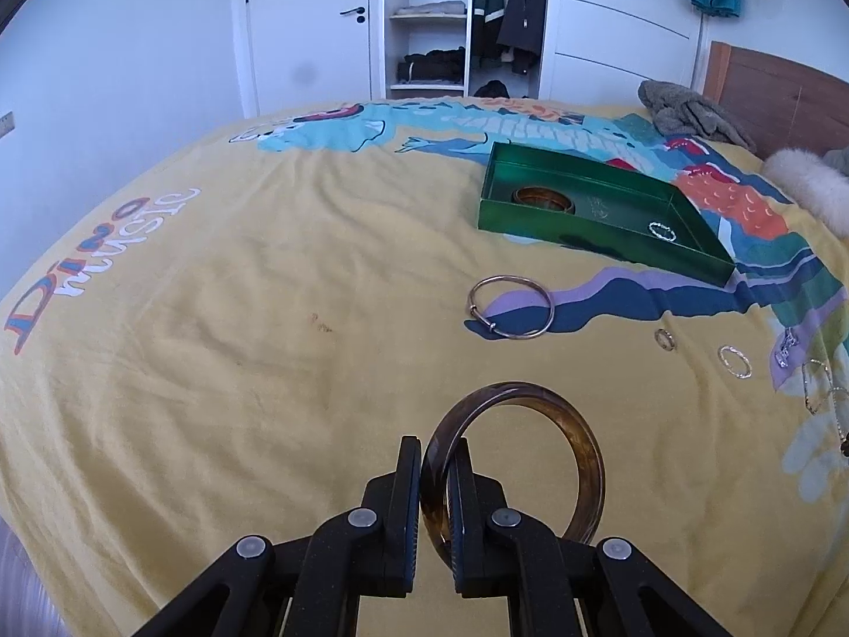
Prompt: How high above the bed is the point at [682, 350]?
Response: 0.0 centimeters

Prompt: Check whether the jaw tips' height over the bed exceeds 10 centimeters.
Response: Nope

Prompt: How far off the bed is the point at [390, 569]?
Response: 10.2 centimeters

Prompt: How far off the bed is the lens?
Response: 18.3 centimeters

